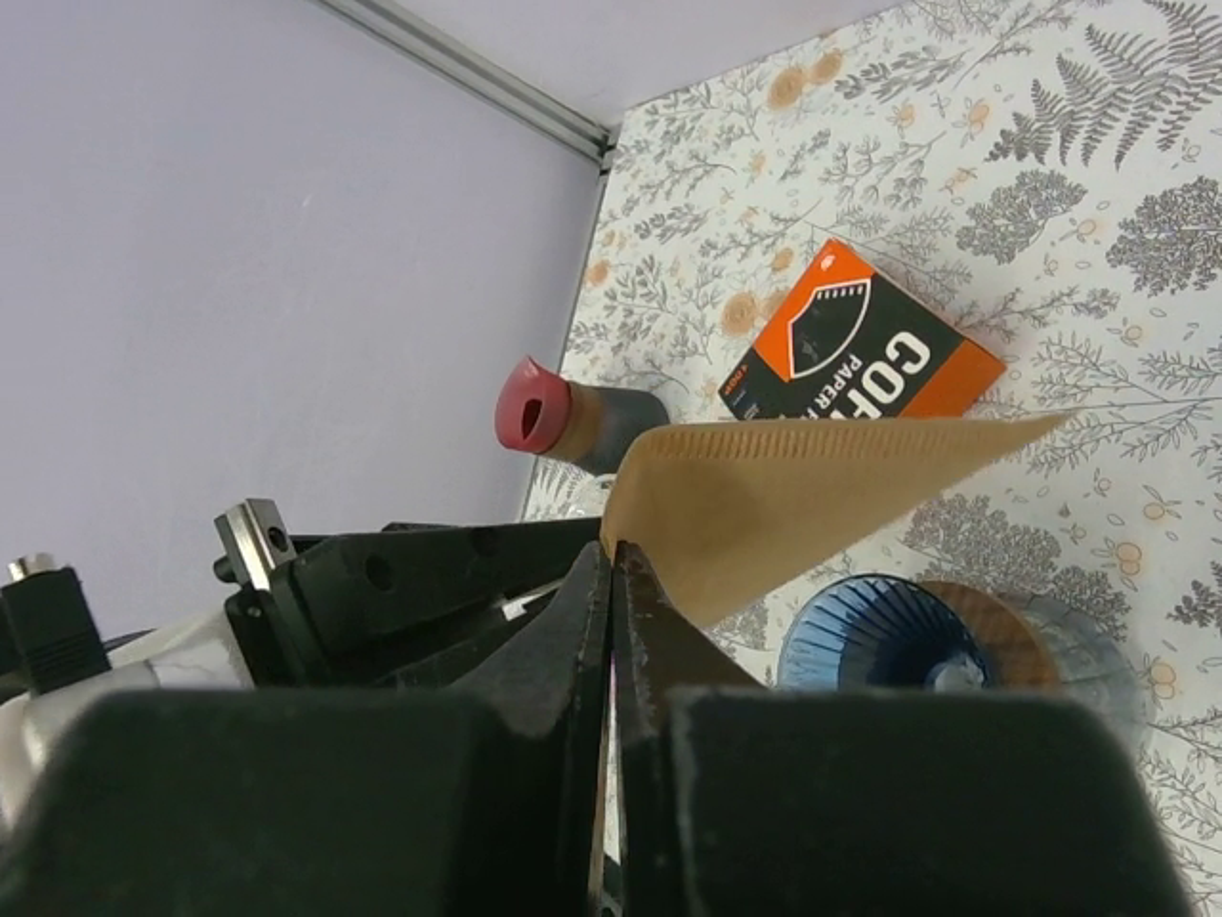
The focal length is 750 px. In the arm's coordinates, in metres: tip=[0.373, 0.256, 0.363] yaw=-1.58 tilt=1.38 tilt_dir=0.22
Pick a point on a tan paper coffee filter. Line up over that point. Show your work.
Tan paper coffee filter: at (736, 507)
Where the gripper would land: (726, 589)
Error right in the image ≈ 0.015 m
Error up in the image ≈ 0.012 m
Image right, in the arm's axes = (cos(yaw), sin(yaw)) = (cos(-1.58), sin(-1.58)) = (-0.009, -1.000)
Image up, in the arm's axes = (-sin(yaw), cos(yaw)) = (1.000, -0.009)
Move = error right × image right + error up × image up = 0.015 × (-0.009, -1.000) + 0.012 × (1.000, -0.009) = (0.012, -0.015) m
Target = tip + move = (0.373, 0.256) + (0.012, -0.015) = (0.385, 0.241) m
Length of the move = √(0.012² + (-0.015)²) = 0.019 m
Lined up before moving (within 0.02 m)? 0.019 < 0.02, so yes
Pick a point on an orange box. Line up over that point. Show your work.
Orange box: at (850, 348)
Where the gripper would land: (726, 589)
Error right in the image ≈ -0.096 m, after correcting for the viewing angle (in raw pixels, the point is right of the landing spot)
Error up in the image ≈ 0.205 m
Image right, in the arm's axes = (cos(yaw), sin(yaw)) = (cos(-1.58), sin(-1.58)) = (-0.009, -1.000)
Image up, in the arm's axes = (-sin(yaw), cos(yaw)) = (1.000, -0.009)
Move = error right × image right + error up × image up = -0.096 × (-0.009, -1.000) + 0.205 × (1.000, -0.009) = (0.206, 0.094) m
Target = tip + move = (0.373, 0.256) + (0.206, 0.094) = (0.579, 0.350) m
Length of the move = √(0.206² + 0.094²) = 0.226 m
Lined up before moving (within 0.02 m)? 0.226 ≥ 0.02, so no
